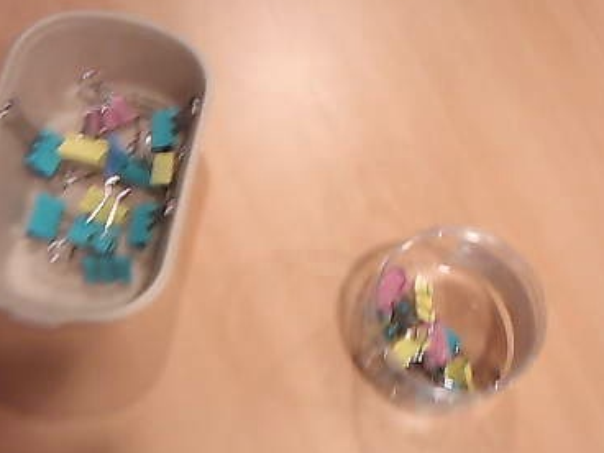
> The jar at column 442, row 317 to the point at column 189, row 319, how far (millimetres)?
155 mm
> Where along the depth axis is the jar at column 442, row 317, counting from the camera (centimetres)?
46.1 cm
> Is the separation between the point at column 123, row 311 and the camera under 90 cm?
yes
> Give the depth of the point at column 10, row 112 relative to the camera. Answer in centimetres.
44.6 cm
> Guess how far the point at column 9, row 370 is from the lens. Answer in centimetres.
43.0 cm
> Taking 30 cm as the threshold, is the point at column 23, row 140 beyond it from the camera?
yes
